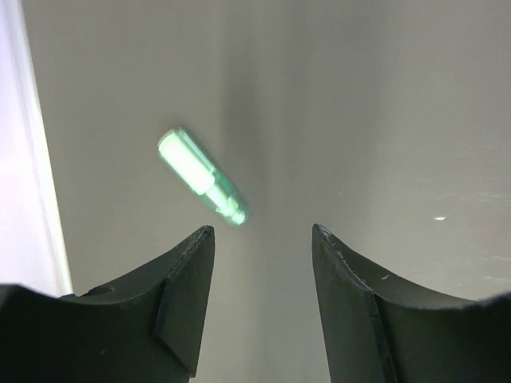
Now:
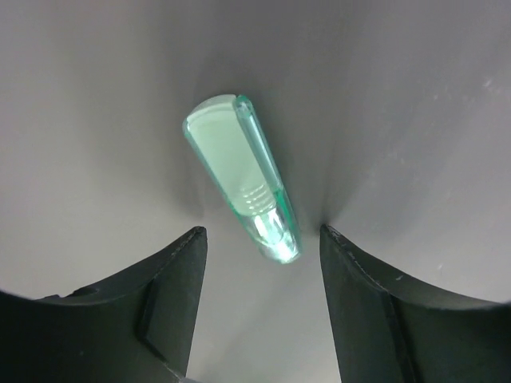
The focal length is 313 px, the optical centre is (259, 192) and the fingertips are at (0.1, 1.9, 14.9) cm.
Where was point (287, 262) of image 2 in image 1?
[243, 224]
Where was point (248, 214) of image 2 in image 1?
[203, 191]
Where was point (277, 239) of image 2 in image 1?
[225, 205]
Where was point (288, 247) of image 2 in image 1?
[238, 212]
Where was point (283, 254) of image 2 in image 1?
[235, 217]
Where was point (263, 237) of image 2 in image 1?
[218, 206]
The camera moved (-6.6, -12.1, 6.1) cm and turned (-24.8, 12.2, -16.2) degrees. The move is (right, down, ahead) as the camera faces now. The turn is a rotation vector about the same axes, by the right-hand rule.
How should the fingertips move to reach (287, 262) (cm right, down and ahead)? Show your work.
Same point in image 1: (243, 224)
Lens distortion: small
Without the rotation = (243, 224) rotated by (24.8, -12.2, 16.2) degrees = (183, 68)
Shift in y = 68 - 262 = -194 px
Pixels from centre = 68 - 192 = -124 px
Depth = (focal length * move down - pixels from centre * move ahead) / shift = (313 * (-12.1) - (-124) * 6.1) / (-194) = (-3787.3 - (-756.4)) / (-194) = -3030.9 / (-194) = 15.6 cm
Right of the camera = (x - centre x) * depth / focal length = (287 - 259) * 15.6 / 313 = 1.4 cm
Down from the camera = (y - centre y) * depth / focal length = (262 - 192) * 15.6 / 313 = 3.5 cm
From the fingertips = (right, down, depth) - fingertips = (1.4, 3.5, 15.6) - (0.1, 1.9, 14.9) = (1.3, 1.6, 0.7) cm
Between the fingers? maybe
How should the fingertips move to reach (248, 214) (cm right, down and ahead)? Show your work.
Same point in image 1: (203, 191)
Lens distortion: small
Without the rotation = (203, 191) rotated by (24.8, -12.2, 16.2) degrees = (144, 12)
Shift in y = 12 - 214 = -202 px
Pixels from centre = 12 - 192 = -180 px
Depth = (focal length * move down - pixels from centre * move ahead) / shift = (313 * (-12.1) - (-180) * 6.1) / (-202) = (-3787.3 - (-1098)) / (-202) = -2689.3 / (-202) = 13.3 cm
Right of the camera = (x - centre x) * depth / focal length = (248 - 259) * 13.3 / 313 = -0.5 cm
Down from the camera = (y - centre y) * depth / focal length = (214 - 192) * 13.3 / 313 = 0.9 cm
From the fingertips = (right, down, depth) - fingertips = (-0.5, 0.9, 13.3) - (0.1, 1.9, 14.9) = (-0.6, -1.0, -1.6) cm
Between the fingers? no
